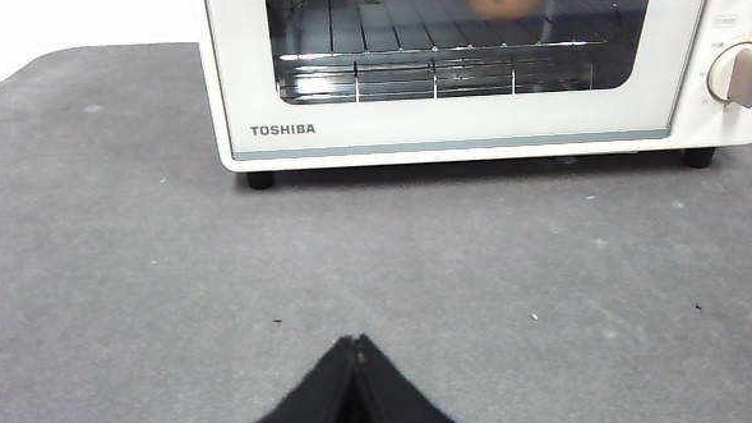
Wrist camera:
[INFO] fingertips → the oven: 28.5cm.
